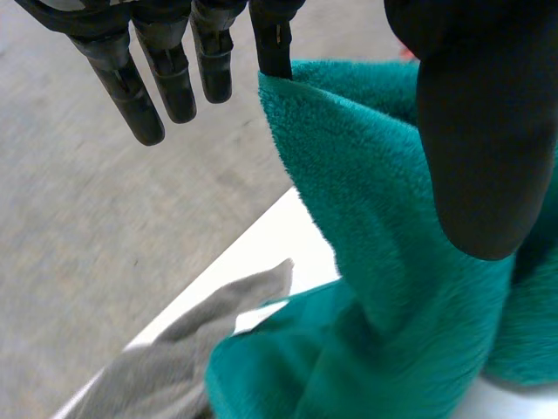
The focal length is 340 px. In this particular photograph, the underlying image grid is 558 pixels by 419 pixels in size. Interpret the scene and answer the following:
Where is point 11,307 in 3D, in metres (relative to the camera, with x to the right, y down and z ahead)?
(-0.433, 0.154, 0.547)

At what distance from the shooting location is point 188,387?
273 millimetres

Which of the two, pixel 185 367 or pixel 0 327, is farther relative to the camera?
pixel 0 327

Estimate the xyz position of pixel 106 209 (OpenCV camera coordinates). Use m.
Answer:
(-0.308, -0.006, 0.606)

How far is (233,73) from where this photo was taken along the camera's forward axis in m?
0.703

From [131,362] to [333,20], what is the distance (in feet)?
2.666

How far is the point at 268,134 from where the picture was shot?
29.08 inches

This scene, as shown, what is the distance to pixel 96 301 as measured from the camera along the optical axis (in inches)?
23.59

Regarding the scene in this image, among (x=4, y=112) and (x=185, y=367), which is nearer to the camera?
(x=185, y=367)

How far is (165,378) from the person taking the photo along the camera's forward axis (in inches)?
12.85

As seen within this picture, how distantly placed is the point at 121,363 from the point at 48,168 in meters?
0.388

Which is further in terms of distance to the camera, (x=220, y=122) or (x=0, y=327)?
(x=220, y=122)

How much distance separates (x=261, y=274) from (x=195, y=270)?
28.7 centimetres

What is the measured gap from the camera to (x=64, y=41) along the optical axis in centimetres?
57.5

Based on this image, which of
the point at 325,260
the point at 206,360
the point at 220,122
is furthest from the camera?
the point at 220,122

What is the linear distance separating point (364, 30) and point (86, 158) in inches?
27.67

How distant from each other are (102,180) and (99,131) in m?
0.086

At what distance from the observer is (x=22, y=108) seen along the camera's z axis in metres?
0.551

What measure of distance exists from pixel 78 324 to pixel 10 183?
0.257 metres

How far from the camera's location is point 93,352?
0.598 metres

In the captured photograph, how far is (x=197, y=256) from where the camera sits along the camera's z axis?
675 mm

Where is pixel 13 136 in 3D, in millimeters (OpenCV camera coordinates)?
(-429, -122, 546)

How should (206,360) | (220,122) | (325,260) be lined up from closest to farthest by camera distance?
(206,360) → (325,260) → (220,122)
